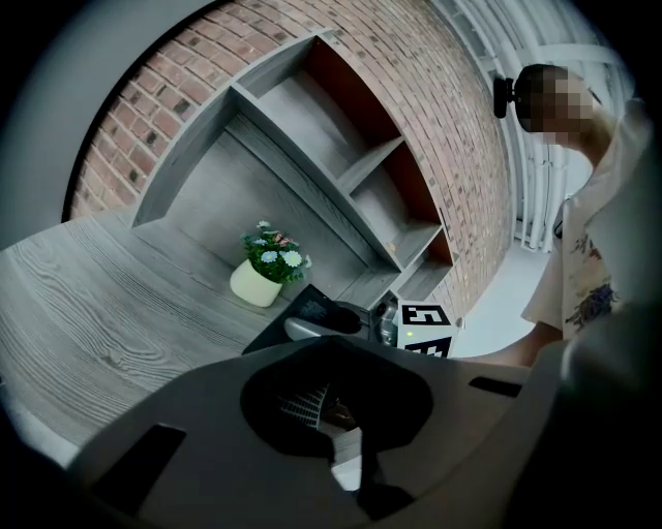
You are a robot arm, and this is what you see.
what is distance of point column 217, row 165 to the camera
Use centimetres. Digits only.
29
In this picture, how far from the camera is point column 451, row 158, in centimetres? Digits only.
52
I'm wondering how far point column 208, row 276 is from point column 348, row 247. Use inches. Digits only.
16
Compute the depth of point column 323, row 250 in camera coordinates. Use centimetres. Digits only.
49
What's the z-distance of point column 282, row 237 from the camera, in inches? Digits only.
14
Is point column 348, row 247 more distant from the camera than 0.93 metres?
nope
